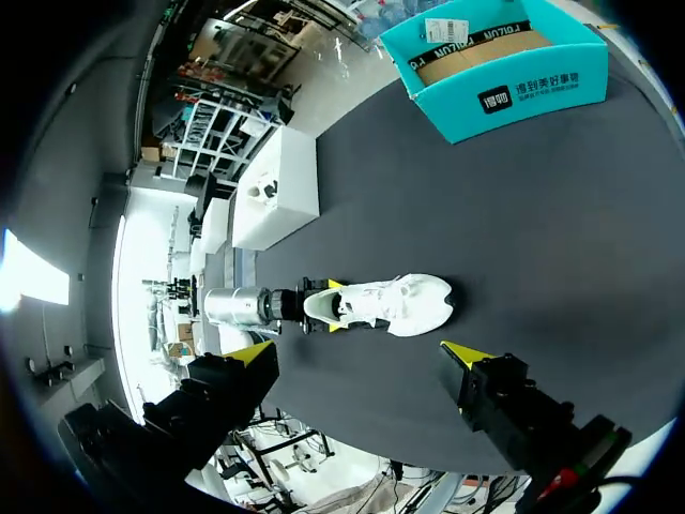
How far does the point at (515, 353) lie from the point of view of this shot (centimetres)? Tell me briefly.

Along the camera's viewing axis, the point at (515, 353) is 27.7 cm out.

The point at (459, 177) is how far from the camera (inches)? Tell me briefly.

The distance between the lens and the point at (459, 177) is 14.3 in.

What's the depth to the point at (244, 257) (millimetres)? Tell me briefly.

The point at (244, 257) sits 1046 mm from the camera.

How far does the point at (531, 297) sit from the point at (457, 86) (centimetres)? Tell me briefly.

From the point at (457, 86) to the point at (531, 297) it is 33.7 cm.

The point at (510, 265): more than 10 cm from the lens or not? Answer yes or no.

yes

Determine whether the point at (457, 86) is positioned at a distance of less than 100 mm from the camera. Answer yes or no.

no

